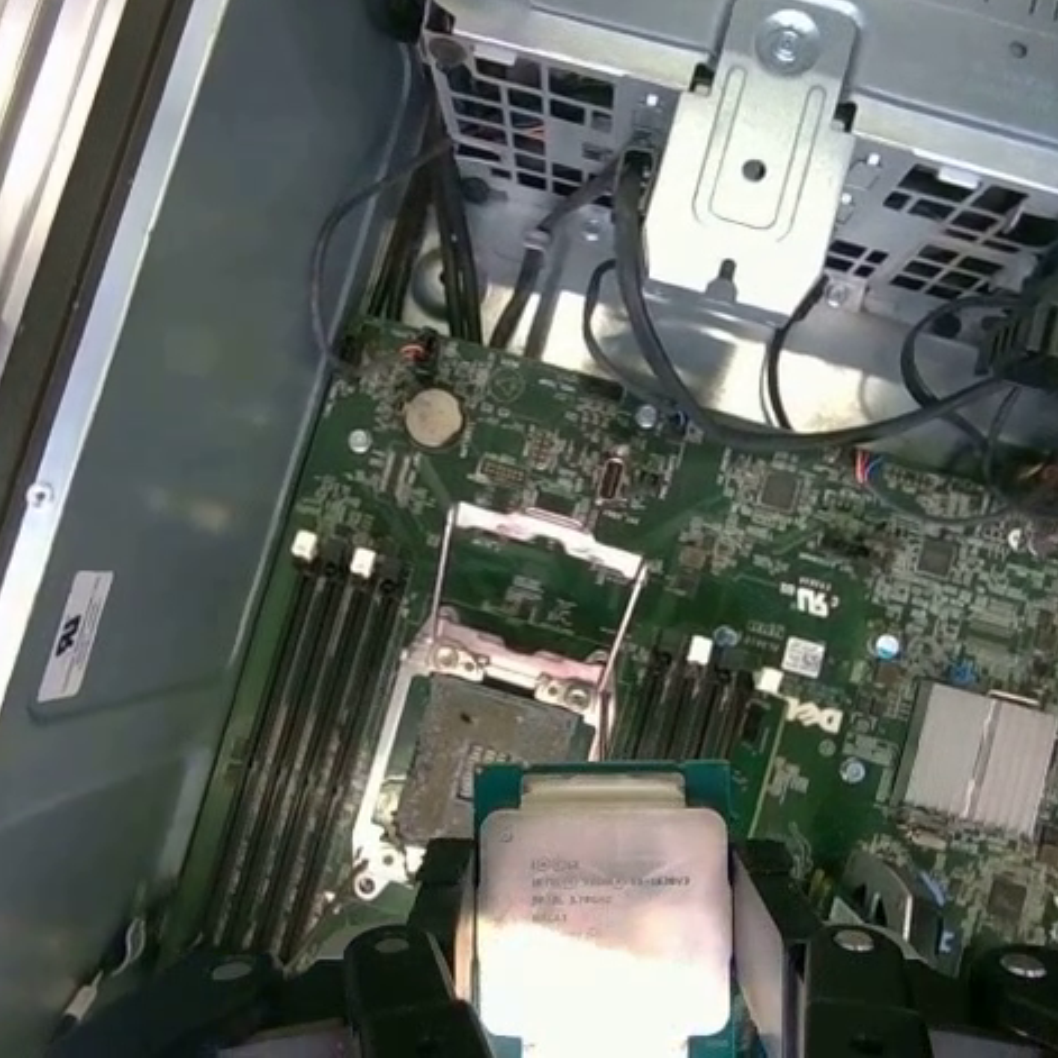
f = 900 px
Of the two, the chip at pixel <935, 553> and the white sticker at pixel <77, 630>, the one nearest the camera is the white sticker.
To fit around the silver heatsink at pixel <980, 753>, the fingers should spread 4.6 cm.
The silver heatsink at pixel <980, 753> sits 29.4 cm from the camera.
